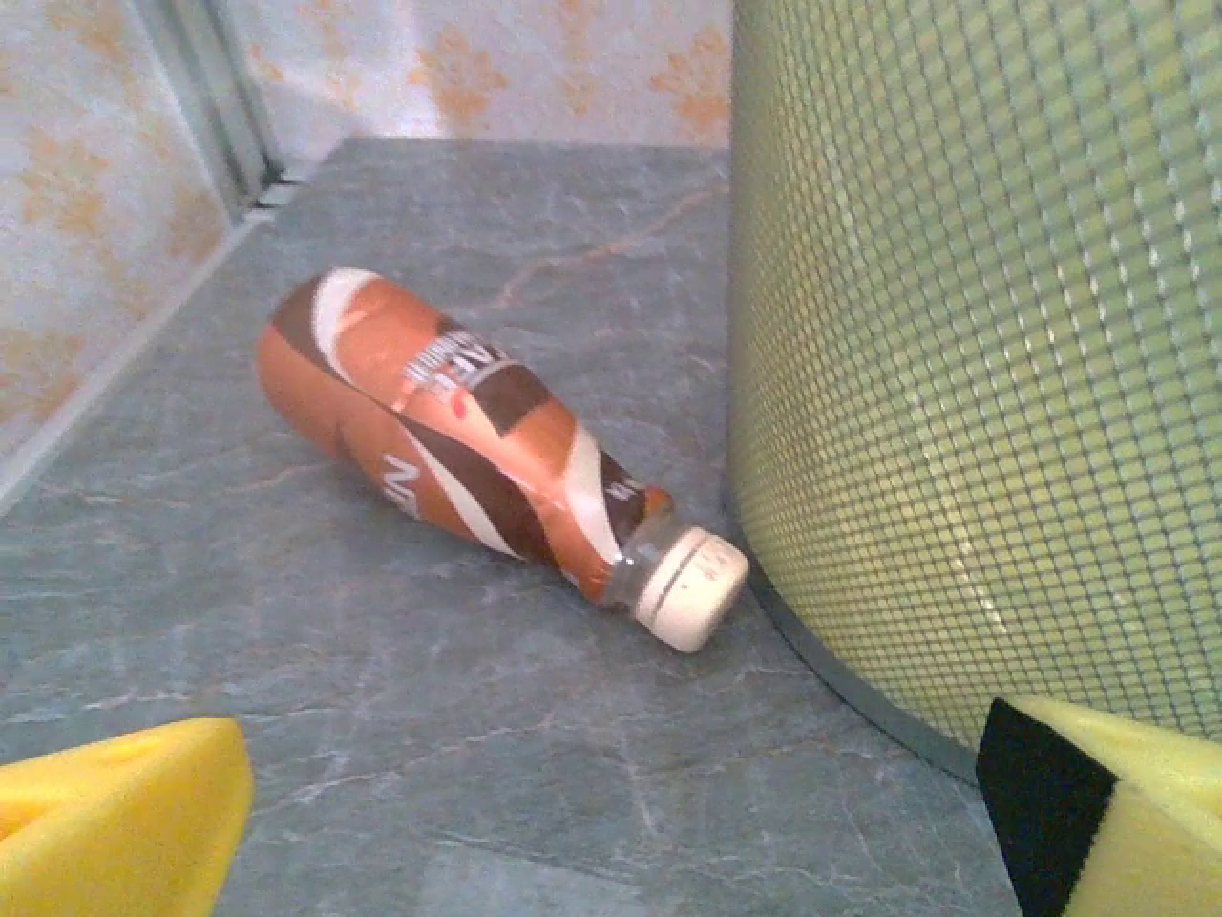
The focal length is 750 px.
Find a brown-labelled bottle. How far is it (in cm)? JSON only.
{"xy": [478, 449], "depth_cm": 20.7}
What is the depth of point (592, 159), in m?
0.429
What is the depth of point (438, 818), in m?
0.186
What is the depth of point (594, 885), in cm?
17.4
